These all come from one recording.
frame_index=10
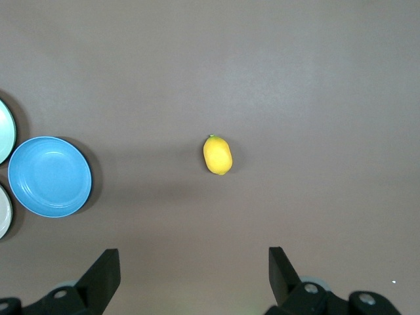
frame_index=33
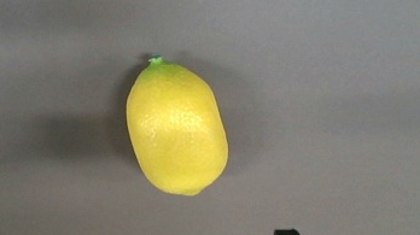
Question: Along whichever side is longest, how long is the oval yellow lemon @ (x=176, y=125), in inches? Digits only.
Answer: 3.6

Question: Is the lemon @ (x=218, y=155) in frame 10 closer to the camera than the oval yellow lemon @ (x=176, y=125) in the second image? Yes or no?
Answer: no

